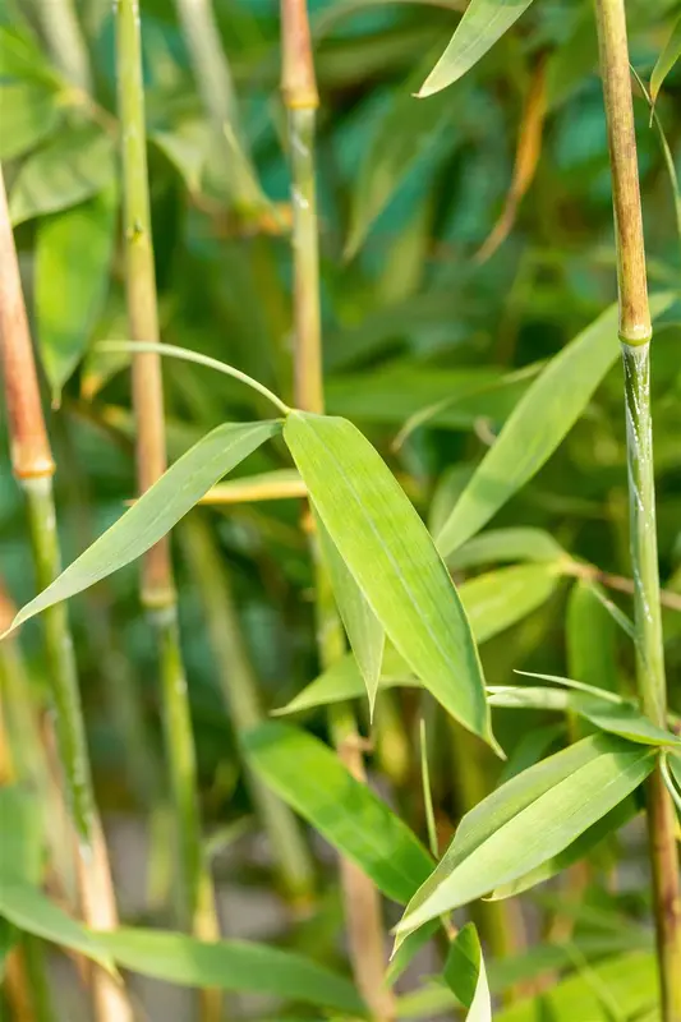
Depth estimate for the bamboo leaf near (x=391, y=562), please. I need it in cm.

Close to 44.7 cm.

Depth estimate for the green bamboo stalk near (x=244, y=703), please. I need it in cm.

Close to 74.7 cm.

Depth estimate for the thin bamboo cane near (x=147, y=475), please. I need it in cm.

Close to 55.9 cm.

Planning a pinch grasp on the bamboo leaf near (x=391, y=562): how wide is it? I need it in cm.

2.3 cm or so.

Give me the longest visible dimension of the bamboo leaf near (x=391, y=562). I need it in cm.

That's around 10.5 cm.

